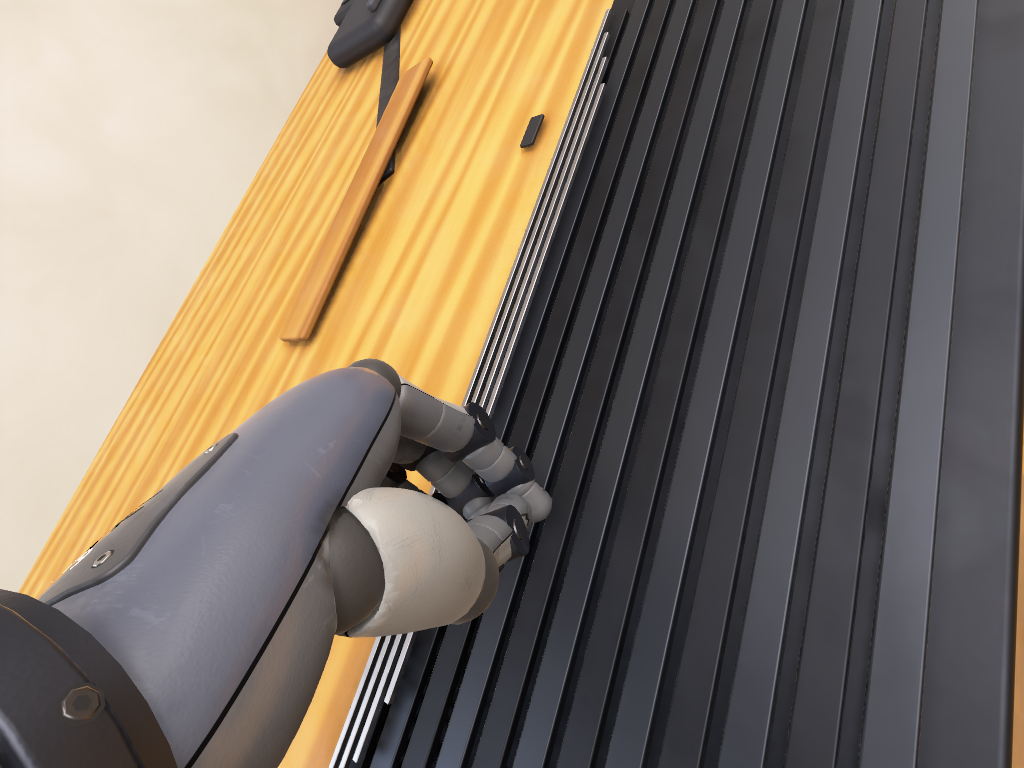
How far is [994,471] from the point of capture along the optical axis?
147 mm

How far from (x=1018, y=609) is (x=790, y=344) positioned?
0.100 metres

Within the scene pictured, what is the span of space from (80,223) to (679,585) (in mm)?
1820

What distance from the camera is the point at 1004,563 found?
0.453 ft

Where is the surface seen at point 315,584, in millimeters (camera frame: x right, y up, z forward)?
(-31, -32, 82)

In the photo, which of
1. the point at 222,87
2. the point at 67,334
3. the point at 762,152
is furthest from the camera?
the point at 222,87

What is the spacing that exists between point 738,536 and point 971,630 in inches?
2.37

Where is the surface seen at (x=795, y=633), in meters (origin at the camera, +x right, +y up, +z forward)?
(0.086, -0.076, 0.158)

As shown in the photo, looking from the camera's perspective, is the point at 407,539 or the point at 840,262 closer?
the point at 407,539

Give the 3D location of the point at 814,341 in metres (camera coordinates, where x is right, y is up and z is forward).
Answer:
(0.109, 0.015, 0.187)

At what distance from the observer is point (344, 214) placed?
0.495 meters

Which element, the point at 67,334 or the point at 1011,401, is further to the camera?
the point at 67,334

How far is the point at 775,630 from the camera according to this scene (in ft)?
0.517

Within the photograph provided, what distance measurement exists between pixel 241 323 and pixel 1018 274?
0.608m

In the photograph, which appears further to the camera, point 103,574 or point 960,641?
point 960,641

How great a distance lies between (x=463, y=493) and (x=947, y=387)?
162 mm

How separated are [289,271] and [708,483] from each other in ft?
1.631

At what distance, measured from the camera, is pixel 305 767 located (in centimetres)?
26.2

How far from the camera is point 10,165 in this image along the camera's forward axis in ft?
4.279

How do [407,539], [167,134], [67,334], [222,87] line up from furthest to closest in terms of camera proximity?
1. [222,87]
2. [167,134]
3. [67,334]
4. [407,539]

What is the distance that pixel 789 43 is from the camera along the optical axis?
0.254 metres

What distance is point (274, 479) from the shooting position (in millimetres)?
90

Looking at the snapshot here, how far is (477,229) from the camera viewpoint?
1.238ft
